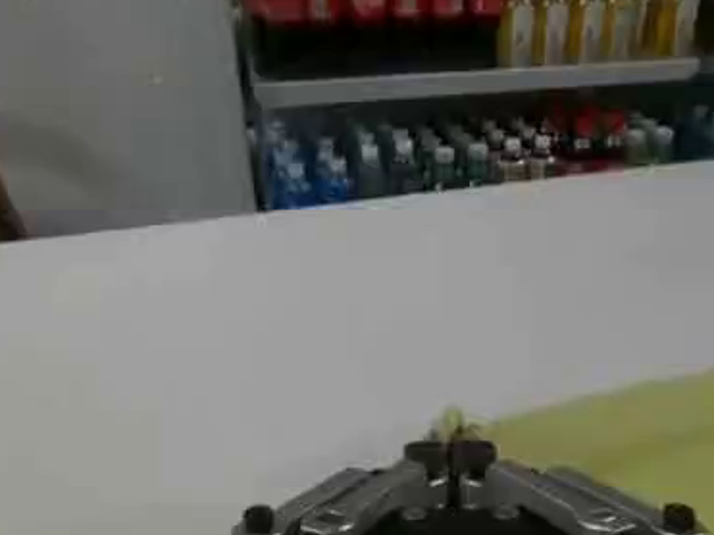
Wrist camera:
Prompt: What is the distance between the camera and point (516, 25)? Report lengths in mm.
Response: Its depth is about 1170 mm.

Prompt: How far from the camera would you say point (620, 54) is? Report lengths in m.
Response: Estimated at 1.235 m.

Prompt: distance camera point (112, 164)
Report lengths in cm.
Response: 169.9 cm from the camera.

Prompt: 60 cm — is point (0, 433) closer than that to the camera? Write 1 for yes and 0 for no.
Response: 1

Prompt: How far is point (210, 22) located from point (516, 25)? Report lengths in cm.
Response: My estimate is 77.0 cm.

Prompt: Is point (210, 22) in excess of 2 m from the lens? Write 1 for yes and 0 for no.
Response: 0

